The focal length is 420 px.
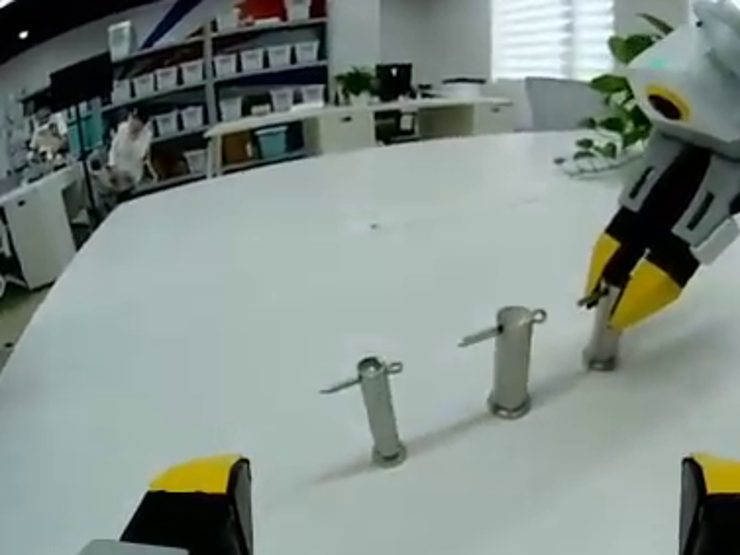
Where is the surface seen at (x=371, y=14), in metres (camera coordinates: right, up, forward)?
(-0.143, 3.503, 4.795)

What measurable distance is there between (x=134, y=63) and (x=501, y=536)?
19.200ft

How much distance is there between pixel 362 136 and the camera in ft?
9.415

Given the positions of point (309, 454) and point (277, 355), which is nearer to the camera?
point (309, 454)

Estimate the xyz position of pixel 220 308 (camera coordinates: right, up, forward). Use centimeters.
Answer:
(-14.4, -2.9, 38.0)

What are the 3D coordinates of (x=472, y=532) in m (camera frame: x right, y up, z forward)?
(0.041, -0.117, 0.161)

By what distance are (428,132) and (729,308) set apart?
3.841 m

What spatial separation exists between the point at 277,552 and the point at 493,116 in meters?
3.442

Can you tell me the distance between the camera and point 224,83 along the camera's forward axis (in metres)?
4.545

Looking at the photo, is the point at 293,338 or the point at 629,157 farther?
the point at 629,157

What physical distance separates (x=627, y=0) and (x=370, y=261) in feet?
10.209

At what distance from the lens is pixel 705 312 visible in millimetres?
275

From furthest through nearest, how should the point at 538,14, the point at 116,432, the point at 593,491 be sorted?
1. the point at 538,14
2. the point at 116,432
3. the point at 593,491

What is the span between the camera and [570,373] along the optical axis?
0.246 metres

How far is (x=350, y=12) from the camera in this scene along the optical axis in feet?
15.532

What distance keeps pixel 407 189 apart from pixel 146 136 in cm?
386.3

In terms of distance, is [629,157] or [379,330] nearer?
[379,330]

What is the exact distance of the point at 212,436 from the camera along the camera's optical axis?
236 mm

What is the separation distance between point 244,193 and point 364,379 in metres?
0.695

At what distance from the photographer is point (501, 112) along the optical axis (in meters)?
3.123

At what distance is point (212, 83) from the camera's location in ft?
14.614

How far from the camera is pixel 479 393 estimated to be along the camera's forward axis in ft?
0.802

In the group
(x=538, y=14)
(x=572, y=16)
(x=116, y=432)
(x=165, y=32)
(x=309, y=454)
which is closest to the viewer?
(x=309, y=454)
